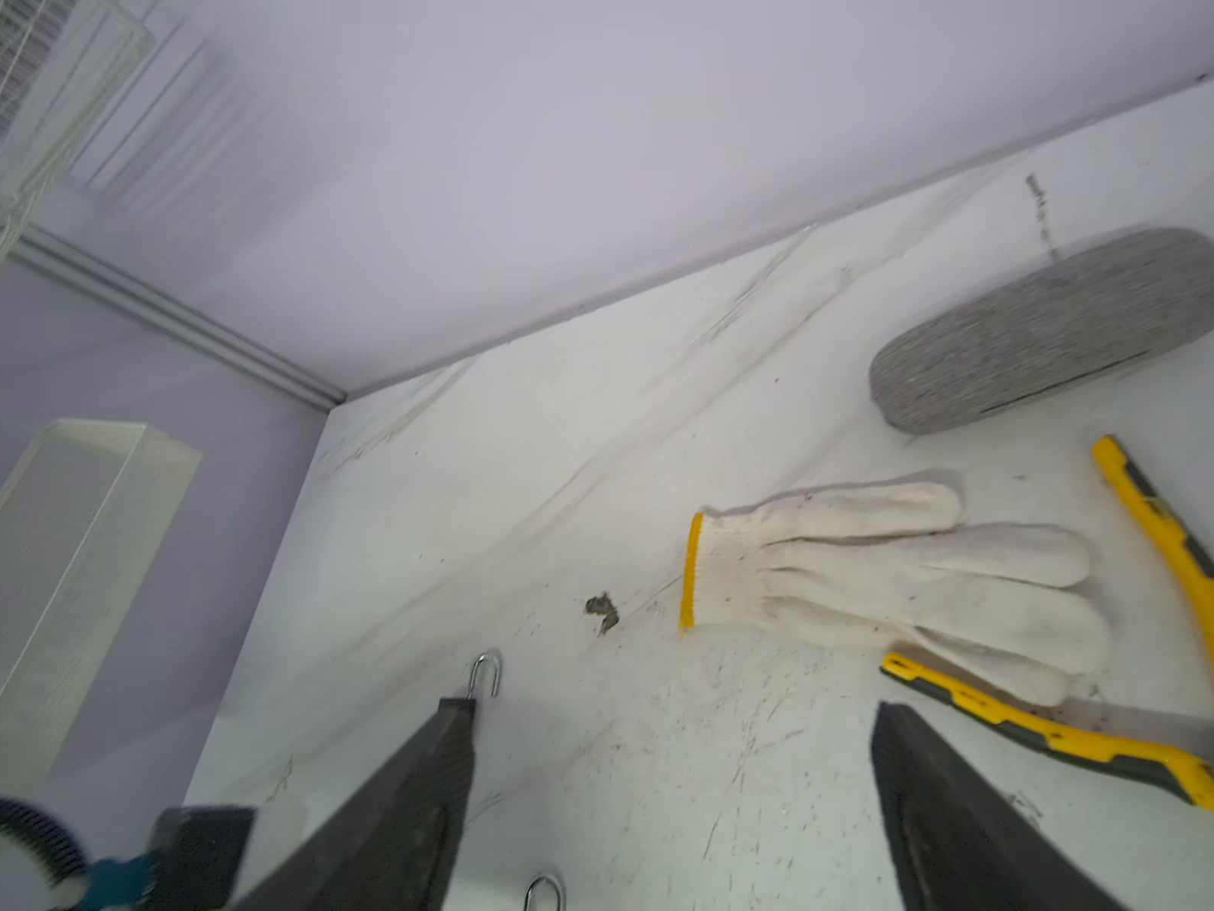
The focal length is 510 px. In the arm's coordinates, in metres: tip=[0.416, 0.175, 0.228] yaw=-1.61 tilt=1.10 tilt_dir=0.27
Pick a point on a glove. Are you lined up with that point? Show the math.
Glove: at (835, 567)
Where the gripper would land, going straight down: (883, 756)
Gap right in the image ≈ -0.002 m
Gap up in the image ≈ 0.082 m
Image right, in the arm's axes = (cos(yaw), sin(yaw)) = (cos(-1.61), sin(-1.61)) = (-0.039, -0.999)
Image up, in the arm's axes = (-sin(yaw), cos(yaw)) = (0.999, -0.039)
Move = gap right × image right + gap up × image up = -0.002 × (-0.039, -0.999) + 0.082 × (0.999, -0.039) = (0.082, -0.001) m
New position = tip + move = (0.416, 0.175) + (0.082, -0.001) = (0.498, 0.174) m
Length of the move = √(0.082² + (-0.001)²) = 0.082 m
Lined up (within 0.02 m)? 0.082 ≥ 0.02, so no
